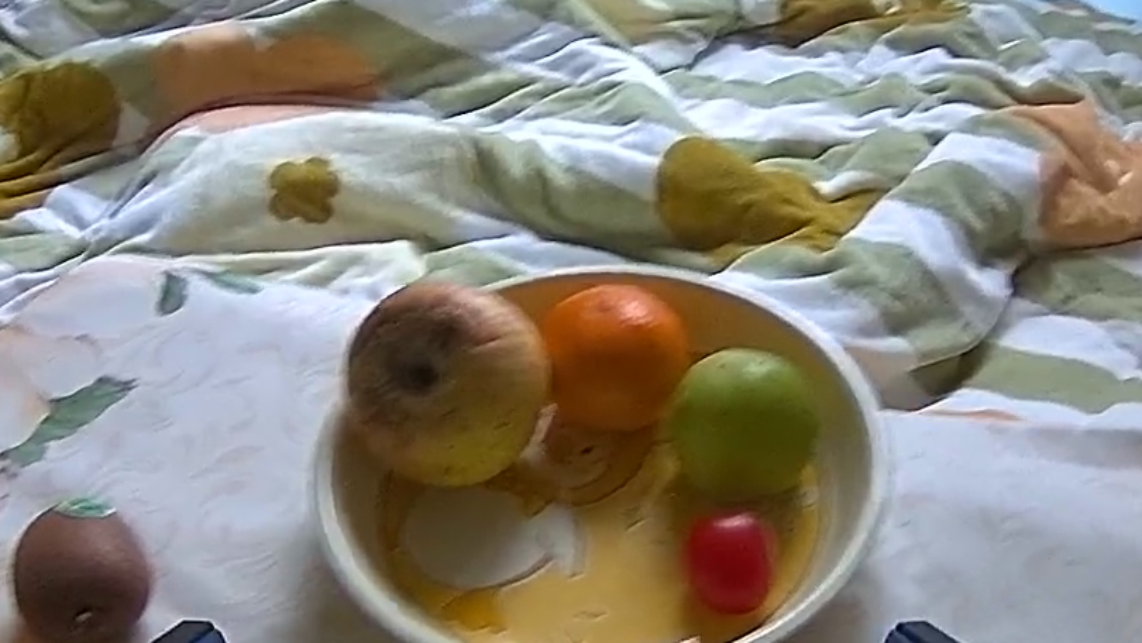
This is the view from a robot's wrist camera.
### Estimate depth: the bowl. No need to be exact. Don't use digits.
fourteen inches

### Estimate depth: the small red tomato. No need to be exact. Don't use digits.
thirteen inches

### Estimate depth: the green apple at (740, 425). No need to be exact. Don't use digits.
fourteen inches

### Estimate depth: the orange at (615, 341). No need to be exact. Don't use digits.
fifteen inches

